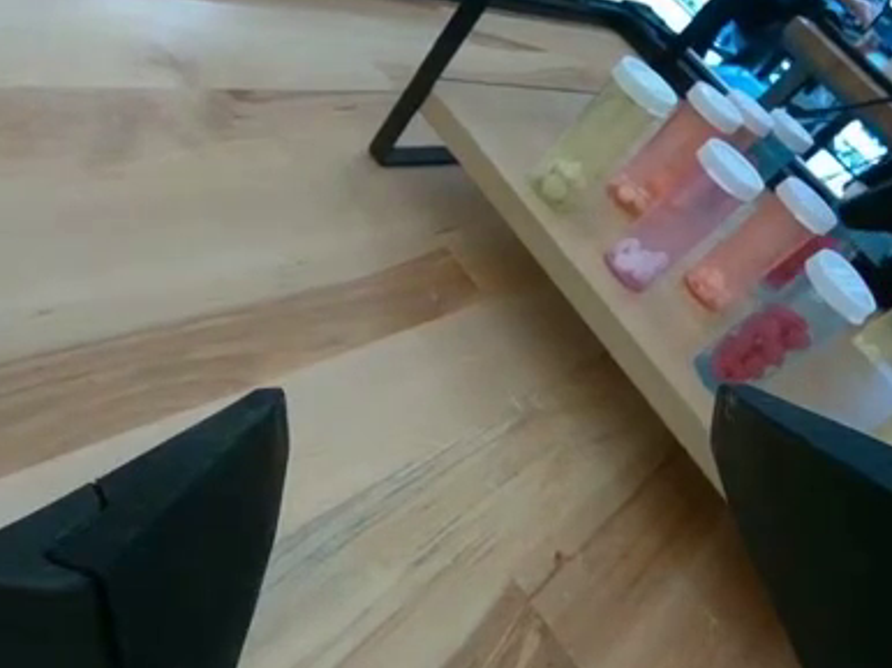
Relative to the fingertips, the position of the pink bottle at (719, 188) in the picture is higher.
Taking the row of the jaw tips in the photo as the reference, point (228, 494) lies below it.
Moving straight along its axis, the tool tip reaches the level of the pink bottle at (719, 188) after 16.9 centimeters.
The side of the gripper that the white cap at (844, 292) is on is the right.
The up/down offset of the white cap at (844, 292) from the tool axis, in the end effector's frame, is 3.0 centimeters down.
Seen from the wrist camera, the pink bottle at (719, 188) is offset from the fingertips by 9.3 centimeters to the right.
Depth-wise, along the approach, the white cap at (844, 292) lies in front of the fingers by 13.8 centimeters.
